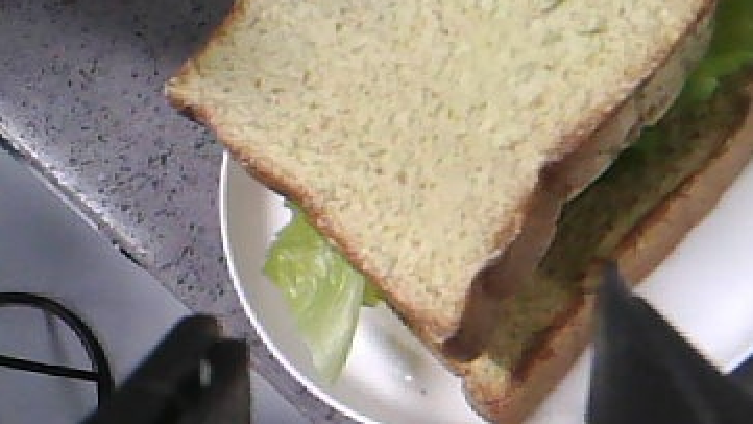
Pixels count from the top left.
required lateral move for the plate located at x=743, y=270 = Right.
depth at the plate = 10 inches.
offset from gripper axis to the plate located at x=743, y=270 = Right: 3 inches, down: 2 inches.
